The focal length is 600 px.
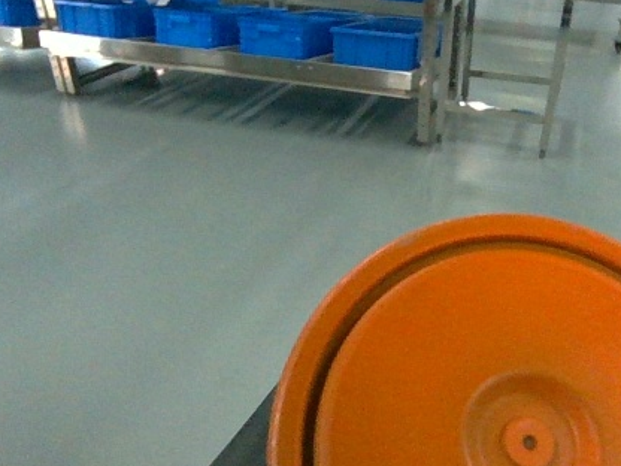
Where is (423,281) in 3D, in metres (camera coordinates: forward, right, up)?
(0.068, 0.013, -0.006)

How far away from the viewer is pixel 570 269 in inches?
2.59

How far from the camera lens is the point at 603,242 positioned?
0.216 feet

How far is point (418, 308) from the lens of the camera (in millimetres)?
68

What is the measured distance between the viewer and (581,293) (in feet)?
0.215

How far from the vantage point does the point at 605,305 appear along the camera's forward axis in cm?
6.5

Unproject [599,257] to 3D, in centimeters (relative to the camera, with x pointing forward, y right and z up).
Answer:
(6.5, 3.3, -0.3)

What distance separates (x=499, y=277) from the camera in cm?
6.7

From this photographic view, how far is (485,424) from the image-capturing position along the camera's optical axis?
6.8 centimetres

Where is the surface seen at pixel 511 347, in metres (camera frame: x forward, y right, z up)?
(0.067, 0.023, -0.013)

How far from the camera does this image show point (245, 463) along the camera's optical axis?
0.074 meters

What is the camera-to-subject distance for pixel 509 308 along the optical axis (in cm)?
6.7
